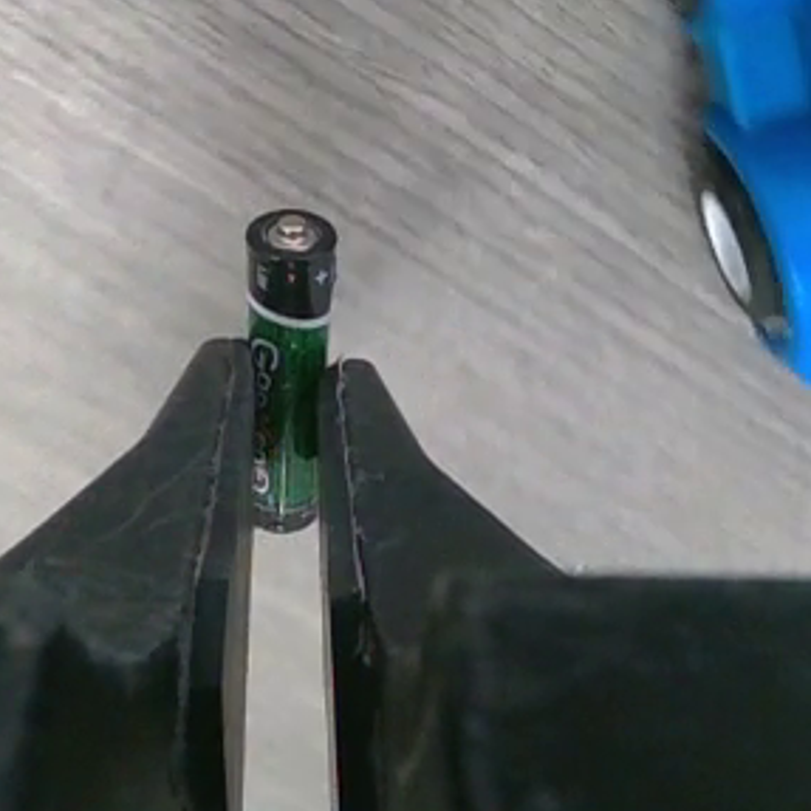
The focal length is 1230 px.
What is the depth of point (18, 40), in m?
0.171
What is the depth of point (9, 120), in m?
0.176
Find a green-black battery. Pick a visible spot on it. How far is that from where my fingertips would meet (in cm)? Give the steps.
Where the fingertips would meet: pixel (289, 380), depth ~ 14.9 cm
Green-black battery: pixel (295, 244), depth ~ 13.7 cm
Ahead = object depth - fingertip depth = 13.7 - 14.9 = -1.2 cm
Right of the fingertips ~ 0.1 cm
Down from the fingertips ~ -1.7 cm
Straight-line distance = sqrt(ahead**2 + right**2 + down**2) = sqrt((-1.2)**2 + 0.1**2 + (-1.7)**2) = 2.1 cm
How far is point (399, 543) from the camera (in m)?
0.086
